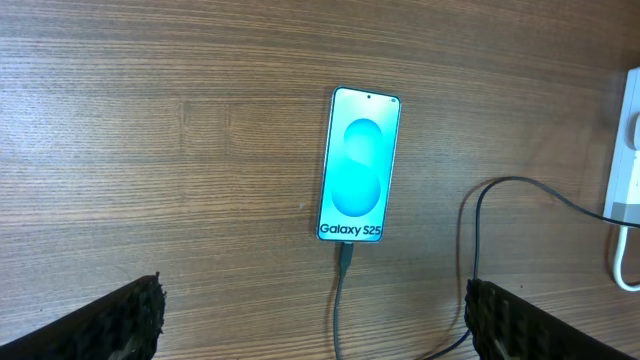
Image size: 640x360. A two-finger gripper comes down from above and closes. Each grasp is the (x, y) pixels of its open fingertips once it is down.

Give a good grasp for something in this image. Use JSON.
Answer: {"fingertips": [[314, 169], [397, 167]]}

